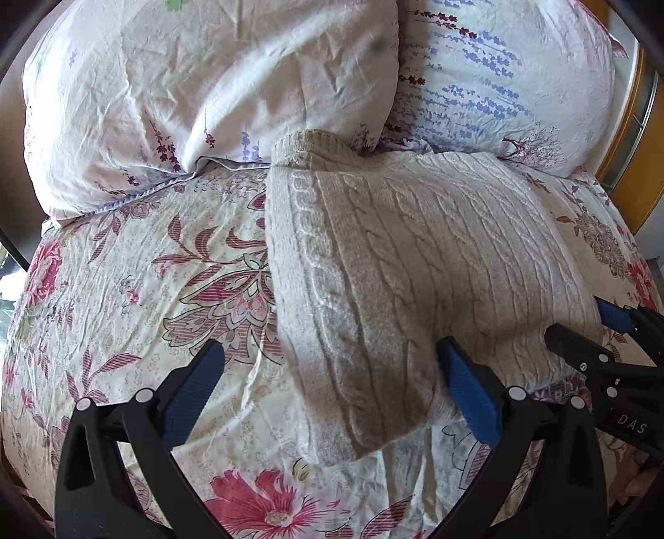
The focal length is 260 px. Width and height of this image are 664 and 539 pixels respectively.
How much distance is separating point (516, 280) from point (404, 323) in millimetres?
81

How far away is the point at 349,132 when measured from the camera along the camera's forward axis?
0.719ft

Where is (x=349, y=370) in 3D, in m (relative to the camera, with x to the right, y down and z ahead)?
(0.007, 0.036, 0.087)

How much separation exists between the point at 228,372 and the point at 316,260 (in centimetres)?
9.4

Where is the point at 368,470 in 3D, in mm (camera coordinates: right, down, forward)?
(21, 112, 110)

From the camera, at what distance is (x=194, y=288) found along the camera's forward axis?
177mm

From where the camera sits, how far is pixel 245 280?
0.593ft

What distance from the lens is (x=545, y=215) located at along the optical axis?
0.476 feet

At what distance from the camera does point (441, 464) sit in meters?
0.11

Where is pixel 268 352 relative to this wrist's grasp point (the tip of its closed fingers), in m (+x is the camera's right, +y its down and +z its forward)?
(-0.038, 0.016, 0.019)

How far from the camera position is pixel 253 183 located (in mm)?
241

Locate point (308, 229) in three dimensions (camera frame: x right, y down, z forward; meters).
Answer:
(-0.011, -0.020, 0.122)

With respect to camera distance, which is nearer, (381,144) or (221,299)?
(221,299)

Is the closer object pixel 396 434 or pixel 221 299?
pixel 396 434

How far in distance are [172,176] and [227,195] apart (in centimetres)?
8.9

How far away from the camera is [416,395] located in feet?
0.29

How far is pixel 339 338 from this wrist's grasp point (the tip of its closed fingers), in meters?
0.04

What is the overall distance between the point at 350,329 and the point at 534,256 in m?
0.13

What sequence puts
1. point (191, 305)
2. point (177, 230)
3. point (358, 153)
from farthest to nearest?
point (358, 153), point (177, 230), point (191, 305)

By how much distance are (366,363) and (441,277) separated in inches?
2.21

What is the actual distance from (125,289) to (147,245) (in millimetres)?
50

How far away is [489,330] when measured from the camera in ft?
0.36

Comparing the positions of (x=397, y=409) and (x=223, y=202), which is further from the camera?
(x=223, y=202)

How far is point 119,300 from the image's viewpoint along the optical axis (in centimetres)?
16.8

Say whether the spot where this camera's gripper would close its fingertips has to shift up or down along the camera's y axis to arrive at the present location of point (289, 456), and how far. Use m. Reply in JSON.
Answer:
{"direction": "down", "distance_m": 0.069}

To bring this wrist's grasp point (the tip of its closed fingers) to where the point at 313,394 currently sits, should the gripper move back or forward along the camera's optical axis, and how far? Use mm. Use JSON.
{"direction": "back", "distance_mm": 43}

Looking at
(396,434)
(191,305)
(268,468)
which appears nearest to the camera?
(396,434)
